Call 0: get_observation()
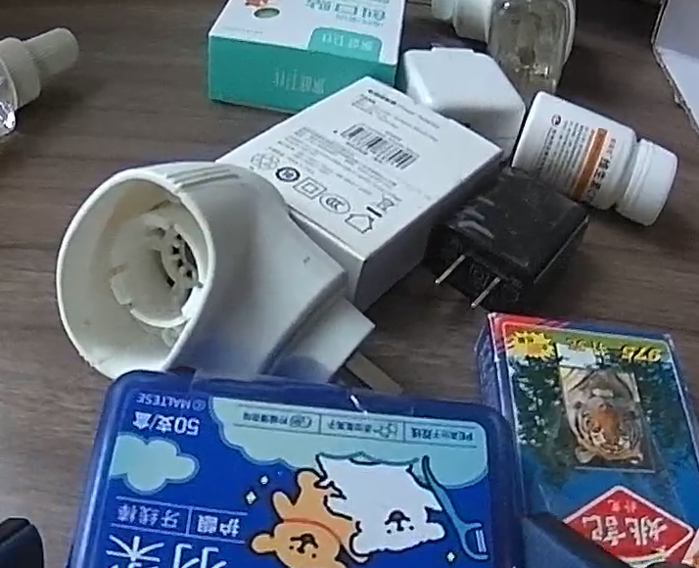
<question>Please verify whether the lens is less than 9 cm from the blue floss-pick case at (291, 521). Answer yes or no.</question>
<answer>No</answer>
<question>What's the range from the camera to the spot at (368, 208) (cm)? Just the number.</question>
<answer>20.6</answer>
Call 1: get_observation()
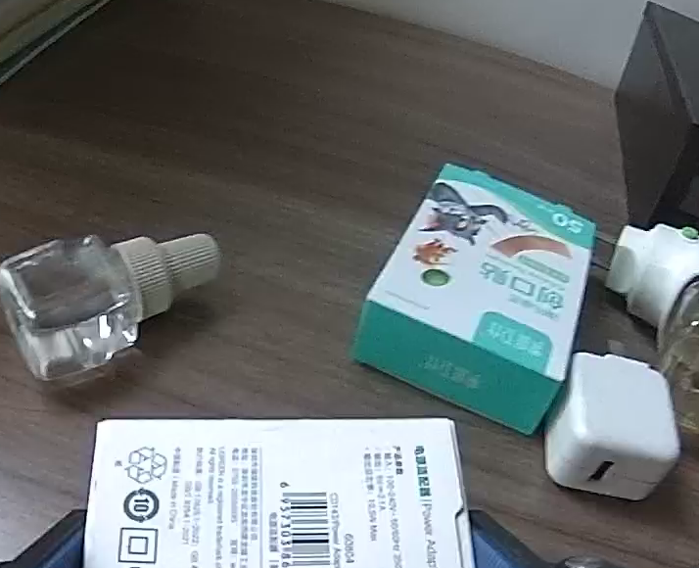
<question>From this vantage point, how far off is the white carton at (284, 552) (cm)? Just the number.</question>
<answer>12.6</answer>
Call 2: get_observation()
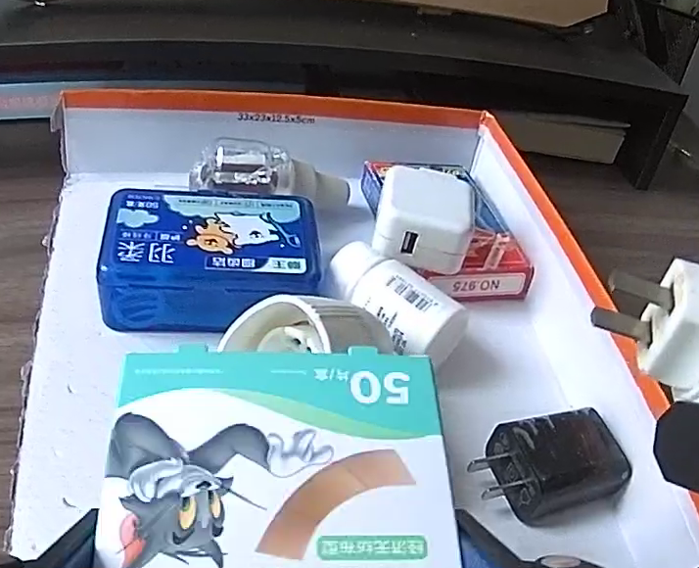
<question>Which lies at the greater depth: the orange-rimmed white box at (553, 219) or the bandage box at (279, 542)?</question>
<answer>orange-rimmed white box</answer>
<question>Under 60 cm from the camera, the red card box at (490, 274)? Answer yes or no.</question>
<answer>Yes</answer>
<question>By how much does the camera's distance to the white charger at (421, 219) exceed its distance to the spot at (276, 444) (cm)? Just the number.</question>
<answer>16.9</answer>
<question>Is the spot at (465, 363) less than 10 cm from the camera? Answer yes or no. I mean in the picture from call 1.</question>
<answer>No</answer>
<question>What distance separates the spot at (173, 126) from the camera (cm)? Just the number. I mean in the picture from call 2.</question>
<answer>36.2</answer>
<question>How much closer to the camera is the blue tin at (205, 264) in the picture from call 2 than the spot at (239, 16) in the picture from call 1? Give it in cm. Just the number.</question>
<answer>18.7</answer>
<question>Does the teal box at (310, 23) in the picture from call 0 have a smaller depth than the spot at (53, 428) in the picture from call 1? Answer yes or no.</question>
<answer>No</answer>
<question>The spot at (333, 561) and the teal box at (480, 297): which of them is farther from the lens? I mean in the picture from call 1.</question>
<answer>teal box at (480, 297)</answer>
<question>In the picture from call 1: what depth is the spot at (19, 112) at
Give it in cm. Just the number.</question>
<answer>34.4</answer>
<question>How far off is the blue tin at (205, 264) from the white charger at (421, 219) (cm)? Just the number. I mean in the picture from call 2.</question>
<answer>9.1</answer>
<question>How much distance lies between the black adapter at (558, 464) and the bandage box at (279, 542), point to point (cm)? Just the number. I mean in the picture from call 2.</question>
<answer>15.6</answer>
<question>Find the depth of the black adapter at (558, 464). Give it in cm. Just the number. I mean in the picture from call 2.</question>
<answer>25.0</answer>
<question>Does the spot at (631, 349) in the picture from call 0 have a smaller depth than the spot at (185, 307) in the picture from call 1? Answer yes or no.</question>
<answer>Yes</answer>
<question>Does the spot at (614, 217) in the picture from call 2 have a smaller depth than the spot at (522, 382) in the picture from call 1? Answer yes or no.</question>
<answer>No</answer>
